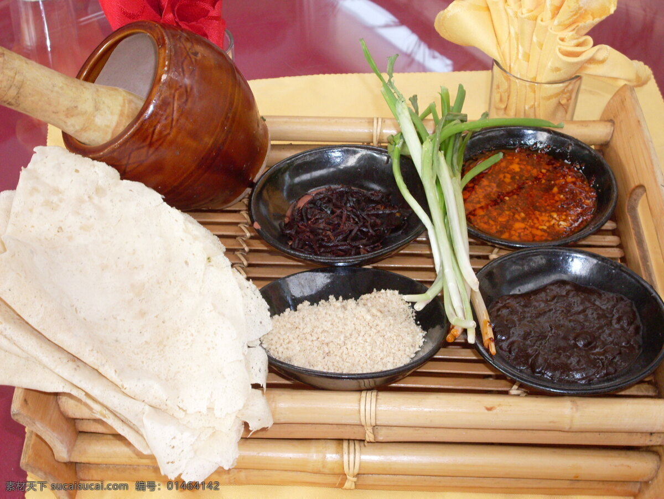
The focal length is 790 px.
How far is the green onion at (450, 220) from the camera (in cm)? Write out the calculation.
Opposite edges: (362, 42), (493, 354)
Actual span ≈ 24.3 cm
Span in the image = √((493 − 362)² + (354 − 42)²) = 338 px
Distance from the camera = focal length × actual span ÷ span in the image = 790 × 24.3 ÷ 338 = 56.8 cm
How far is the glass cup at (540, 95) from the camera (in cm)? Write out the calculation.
Opposite edges: (490, 89), (576, 103)
Actual span ≈ 7.4 cm
Span in the image = √((576 − 490)² + (103 − 89)²) = 87 px
Distance from the camera = focal length × actual span ÷ span in the image = 790 × 7.4 ÷ 87 = 67.2 cm
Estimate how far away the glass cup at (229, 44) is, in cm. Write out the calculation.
Opposite edges: (228, 30), (229, 57)
Actual span ≈ 2.5 cm
Span in the image = √((229 − 228)² + (57 − 30)²) = 27 px
Distance from the camera = focal length × actual span ÷ span in the image = 790 × 2.5 ÷ 27 = 73.1 cm
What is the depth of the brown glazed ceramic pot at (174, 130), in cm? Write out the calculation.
Opposite edges: (79, 69), (263, 168)
Actual span ≈ 14.2 cm
Span in the image = √((263 − 79)² + (168 − 69)²) = 209 px
Distance from the camera = focal length × actual span ÷ span in the image = 790 × 14.2 ÷ 209 = 53.7 cm
